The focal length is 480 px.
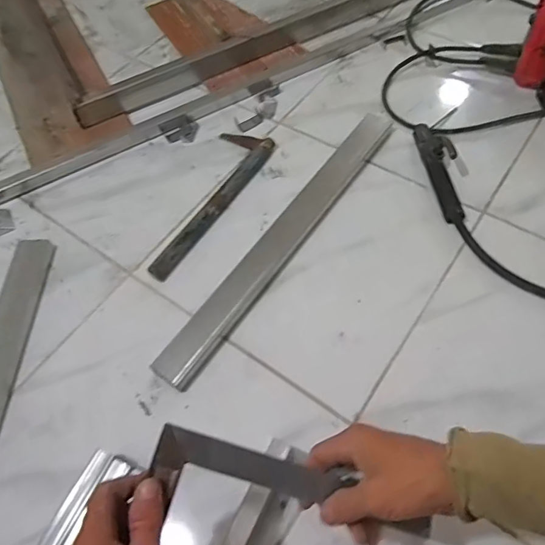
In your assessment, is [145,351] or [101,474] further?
[145,351]

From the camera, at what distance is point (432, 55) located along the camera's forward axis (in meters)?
0.967

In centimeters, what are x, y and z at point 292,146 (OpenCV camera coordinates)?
(3.7, -23.2, 87.2)

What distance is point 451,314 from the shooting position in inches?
26.34

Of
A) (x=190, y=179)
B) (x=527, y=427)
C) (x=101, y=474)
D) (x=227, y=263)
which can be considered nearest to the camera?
(x=101, y=474)

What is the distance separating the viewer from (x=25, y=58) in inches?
43.03

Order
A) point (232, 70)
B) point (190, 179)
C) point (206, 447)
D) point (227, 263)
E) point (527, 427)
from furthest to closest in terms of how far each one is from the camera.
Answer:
point (232, 70), point (190, 179), point (227, 263), point (527, 427), point (206, 447)

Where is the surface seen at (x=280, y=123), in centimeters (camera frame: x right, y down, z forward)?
(1.5, -29.1, 91.9)

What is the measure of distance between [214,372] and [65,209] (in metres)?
0.412

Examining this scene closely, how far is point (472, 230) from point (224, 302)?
0.401m

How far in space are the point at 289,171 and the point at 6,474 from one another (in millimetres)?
610

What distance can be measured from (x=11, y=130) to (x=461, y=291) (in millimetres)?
914

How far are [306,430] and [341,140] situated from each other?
0.513m

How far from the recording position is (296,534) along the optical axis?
0.550 meters

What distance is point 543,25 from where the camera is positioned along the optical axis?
2.671 feet

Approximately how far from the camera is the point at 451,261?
706 mm

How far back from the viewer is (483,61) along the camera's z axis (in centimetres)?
93.6

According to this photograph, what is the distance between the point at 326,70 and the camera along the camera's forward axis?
99.7 cm

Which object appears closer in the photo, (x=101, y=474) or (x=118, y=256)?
(x=101, y=474)

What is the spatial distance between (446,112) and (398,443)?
2.348ft

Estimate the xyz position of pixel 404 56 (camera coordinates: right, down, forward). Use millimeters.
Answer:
(274, -449, 972)

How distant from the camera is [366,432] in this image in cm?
42.0

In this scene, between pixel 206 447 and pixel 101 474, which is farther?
pixel 101 474
